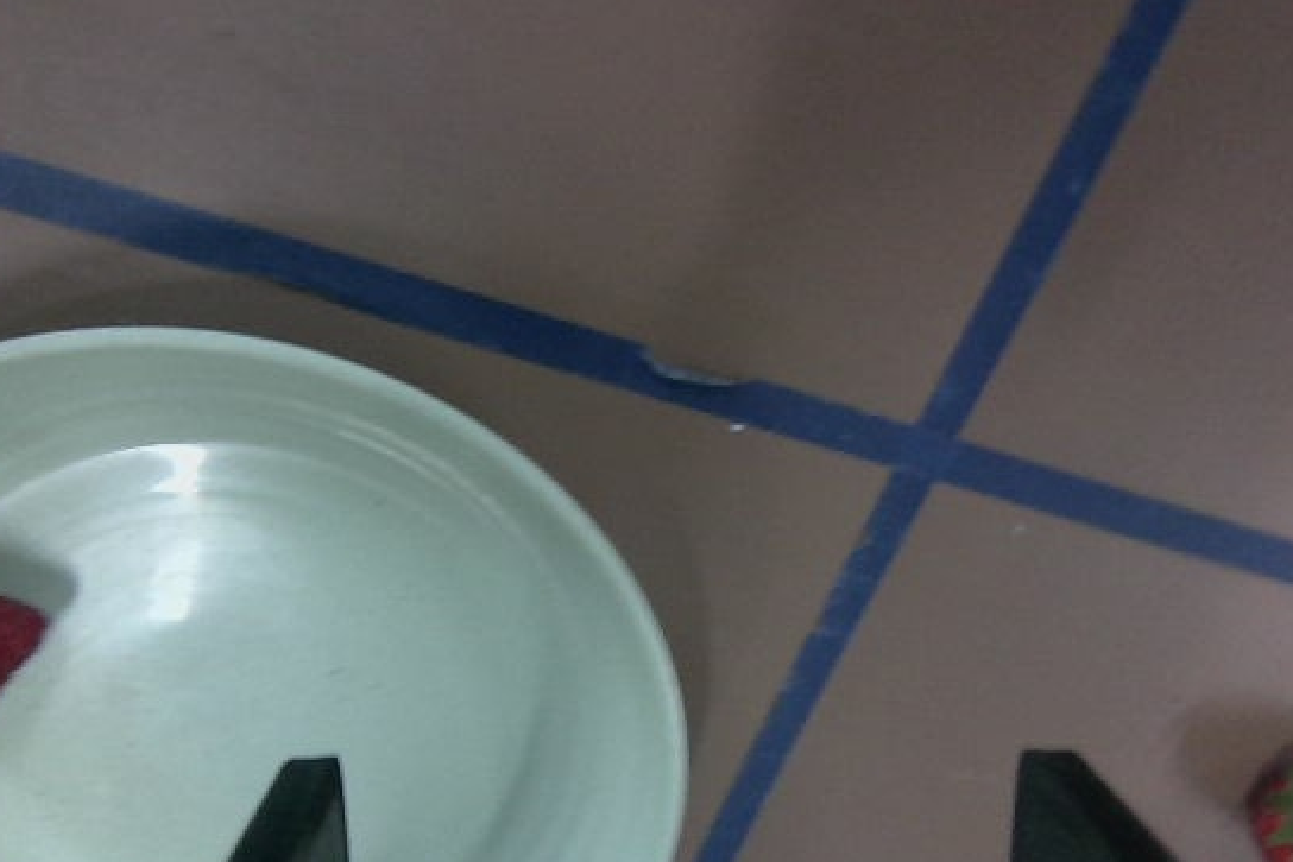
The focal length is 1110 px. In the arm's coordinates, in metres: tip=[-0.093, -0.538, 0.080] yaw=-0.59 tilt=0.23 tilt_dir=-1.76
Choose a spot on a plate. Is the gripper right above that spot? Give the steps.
Plate: at (284, 556)
Going straight down, the gripper lands at: (637, 599)
Gap right in the image: about -0.069 m
Gap up in the image: about 0.002 m
Image right, in the arm's axes = (cos(yaw), sin(yaw)) = (cos(-0.59), sin(-0.59)) = (0.831, -0.556)
Image up, in the arm's axes = (-sin(yaw), cos(yaw)) = (0.556, 0.831)
Move = gap right * image right + gap up * image up = -0.069 * (0.831, -0.556) + 0.002 * (0.556, 0.831) = (-0.056, 0.040) m
Target = tip + move = (-0.093, -0.538) + (-0.056, 0.040) = (-0.149, -0.498) m
Length of the move = sqrt((-0.056)^2 + 0.040^2) = 0.069 m
Lined up (within 0.02 m)? 0.069 >= 0.02, so no
